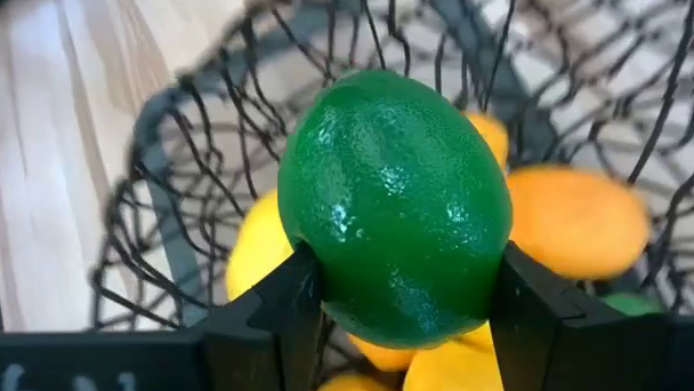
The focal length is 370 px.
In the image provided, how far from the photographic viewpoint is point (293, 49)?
30.4cm

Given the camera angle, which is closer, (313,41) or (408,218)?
(408,218)

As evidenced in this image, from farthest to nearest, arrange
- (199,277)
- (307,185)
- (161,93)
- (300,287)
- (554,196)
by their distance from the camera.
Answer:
(161,93) → (199,277) → (554,196) → (307,185) → (300,287)

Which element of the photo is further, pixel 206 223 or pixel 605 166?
pixel 206 223

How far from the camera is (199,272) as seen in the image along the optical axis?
11.50 inches

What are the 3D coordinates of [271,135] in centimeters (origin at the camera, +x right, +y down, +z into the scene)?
(-6.0, -4.7, 29.5)

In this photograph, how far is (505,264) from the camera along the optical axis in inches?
3.49

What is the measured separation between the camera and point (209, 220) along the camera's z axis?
29.8 centimetres

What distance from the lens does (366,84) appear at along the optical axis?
0.101 metres

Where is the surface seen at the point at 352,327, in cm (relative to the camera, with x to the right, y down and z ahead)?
(0.1, 3.7, 10.3)

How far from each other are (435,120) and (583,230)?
4.73 inches

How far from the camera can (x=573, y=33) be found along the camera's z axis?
9.68 inches

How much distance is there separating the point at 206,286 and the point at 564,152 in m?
0.273

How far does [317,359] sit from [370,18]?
0.837ft

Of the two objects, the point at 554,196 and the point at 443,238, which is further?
the point at 554,196

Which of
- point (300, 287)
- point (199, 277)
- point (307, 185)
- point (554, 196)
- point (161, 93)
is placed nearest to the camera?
point (300, 287)

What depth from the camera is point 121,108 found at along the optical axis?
34.6 centimetres

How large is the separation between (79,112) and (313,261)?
38.0 centimetres

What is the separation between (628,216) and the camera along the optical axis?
167mm

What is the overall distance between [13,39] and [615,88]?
573 mm

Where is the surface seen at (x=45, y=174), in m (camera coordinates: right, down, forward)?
(-0.290, -0.020, 0.359)

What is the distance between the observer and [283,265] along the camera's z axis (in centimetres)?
8.7
